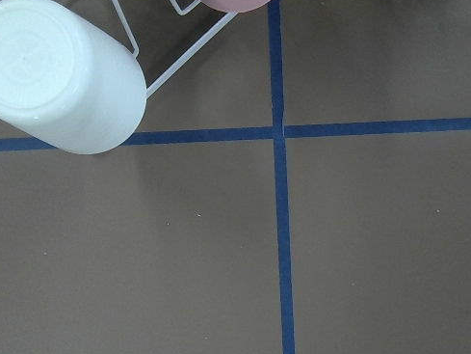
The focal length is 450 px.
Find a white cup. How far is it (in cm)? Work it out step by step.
Location: (44, 70)
Edge pixels: (24, 130), (85, 20)
Size in the image = √((85 - 24)² + (130 - 20)²) = 126 px
Physical size ≈ 5.7 cm
Distance = focal length × physical size / size in the image = 450 × 5.7 / 126 = 20.4 cm
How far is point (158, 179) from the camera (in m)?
0.35
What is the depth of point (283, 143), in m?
0.35
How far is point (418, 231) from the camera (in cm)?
35.8
